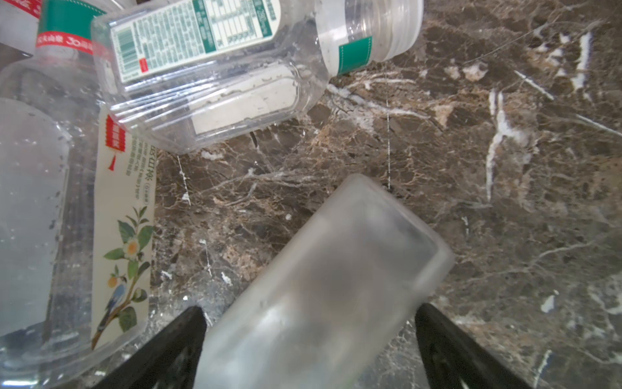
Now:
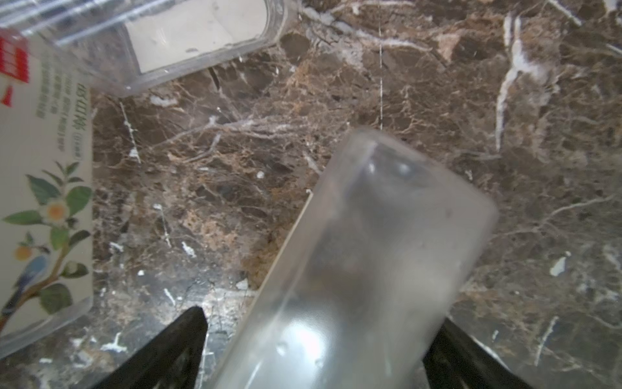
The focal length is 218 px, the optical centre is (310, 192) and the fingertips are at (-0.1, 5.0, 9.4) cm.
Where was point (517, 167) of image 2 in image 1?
[506, 215]
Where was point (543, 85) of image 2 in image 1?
[524, 147]
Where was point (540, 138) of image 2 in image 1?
[524, 191]
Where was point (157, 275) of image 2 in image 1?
[199, 300]
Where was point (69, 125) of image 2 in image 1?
[143, 178]
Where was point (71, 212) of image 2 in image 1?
[140, 247]
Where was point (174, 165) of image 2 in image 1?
[217, 207]
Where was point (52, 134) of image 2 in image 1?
[133, 186]
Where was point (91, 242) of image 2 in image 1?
[149, 271]
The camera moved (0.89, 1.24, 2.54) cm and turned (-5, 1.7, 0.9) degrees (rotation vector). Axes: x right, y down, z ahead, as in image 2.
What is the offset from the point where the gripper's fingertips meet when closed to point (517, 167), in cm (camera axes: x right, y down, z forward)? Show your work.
Match in image 1: (506, 215)
Lens distortion: small, but non-square pixels can throw off triangulation
Depth by eye ≈ 11.9 cm
Right of the camera = (x - centre x) × depth / focal length = (517 - 310) × 11.9 / 218 = 11.3 cm
Down from the camera = (y - centre y) × depth / focal length = (167 - 192) × 11.9 / 218 = -1.4 cm
From the fingertips = (right, down, depth) - fingertips = (11.3, -1.4, 11.9) - (-0.1, 5.0, 9.4) = (11.4, -6.4, 2.5) cm
Between the fingers? no
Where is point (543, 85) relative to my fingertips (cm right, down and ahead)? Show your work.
Match in image 1: (524, 147)
Lens distortion: small
Without the rotation = (524, 147) rotated by (5, -1.7, -0.9) degrees = (515, 125)
Parallax in y = 125 - 85 = 40 px
Pixels from centre = 125 - 192 = -67 px
Depth = (focal length × move down - pixels from centre × move ahead) / parallax = (218 × 1.24 - (-67) × 2.54) / 40 = (270.32 - (-170.18)) / 40 = 440.5 / 40 = 11.0 cm
Right of the camera ≈ 11.8 cm
Down from the camera ≈ -5.1 cm
From the fingertips = (right, down, depth) - fingertips = (11.8, -5.1, 11.0) - (-0.1, 5.0, 9.4) = (11.9, -10.1, 1.6) cm
Between the fingers? no
